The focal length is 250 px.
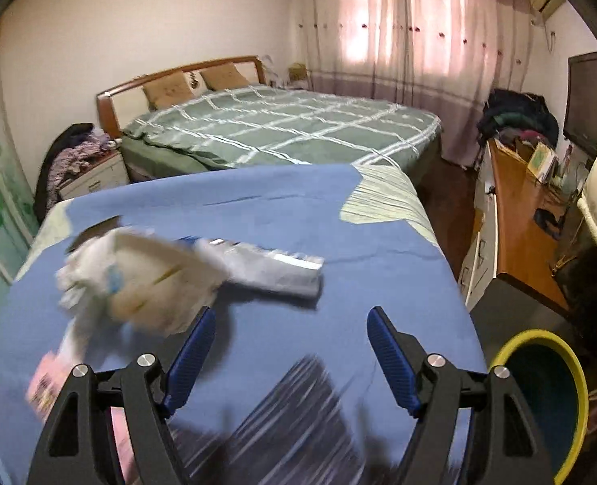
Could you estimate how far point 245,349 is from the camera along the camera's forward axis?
16.1cm

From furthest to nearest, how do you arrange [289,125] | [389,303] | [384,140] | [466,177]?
[466,177]
[289,125]
[384,140]
[389,303]

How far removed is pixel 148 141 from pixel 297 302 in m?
1.65

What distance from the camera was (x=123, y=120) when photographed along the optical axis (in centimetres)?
157.3

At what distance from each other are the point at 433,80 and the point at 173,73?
2.64m

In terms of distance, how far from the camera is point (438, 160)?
93.75 inches

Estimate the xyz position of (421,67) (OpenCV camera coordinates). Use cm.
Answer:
(134.6, -190.1, 193.5)

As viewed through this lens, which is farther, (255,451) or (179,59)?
(179,59)

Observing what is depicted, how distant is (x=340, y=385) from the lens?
5.51 inches

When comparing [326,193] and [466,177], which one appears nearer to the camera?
[326,193]

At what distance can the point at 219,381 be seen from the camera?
0.464 ft

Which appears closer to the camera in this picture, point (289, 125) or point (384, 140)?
point (384, 140)

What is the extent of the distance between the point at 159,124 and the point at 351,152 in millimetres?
1464

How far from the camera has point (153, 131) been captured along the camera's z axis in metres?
1.40

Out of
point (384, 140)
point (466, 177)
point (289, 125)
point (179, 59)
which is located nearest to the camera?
point (384, 140)

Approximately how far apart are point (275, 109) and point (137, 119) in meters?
1.19

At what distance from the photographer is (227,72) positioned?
6.795 feet

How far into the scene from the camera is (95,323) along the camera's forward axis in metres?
0.14

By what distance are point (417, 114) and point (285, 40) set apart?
2302 mm

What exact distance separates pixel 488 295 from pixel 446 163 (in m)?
2.46

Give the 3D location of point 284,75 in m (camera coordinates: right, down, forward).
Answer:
(-0.175, -2.310, 2.853)

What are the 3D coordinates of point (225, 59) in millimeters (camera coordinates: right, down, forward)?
(-784, -2014, 2089)

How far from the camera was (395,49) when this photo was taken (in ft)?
6.42
